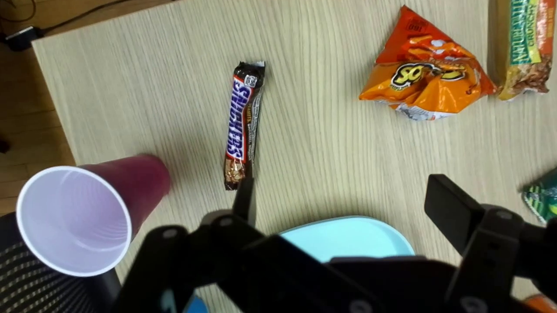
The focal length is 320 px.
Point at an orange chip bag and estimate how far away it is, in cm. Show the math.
Pixel: (428, 79)
Endpoints: (381, 52), (477, 99)
Size in the image = sqrt((477 - 381)^2 + (99 - 52)^2) = 107 px
Actual size: about 9.5 cm
Depth = focal length * actual size / size in the image = 320 * 9.5 / 107 = 28.4 cm
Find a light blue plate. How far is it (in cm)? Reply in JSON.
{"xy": [350, 236], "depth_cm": 36.1}
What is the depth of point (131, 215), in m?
0.249
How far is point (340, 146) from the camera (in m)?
0.343
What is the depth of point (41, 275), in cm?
54.2
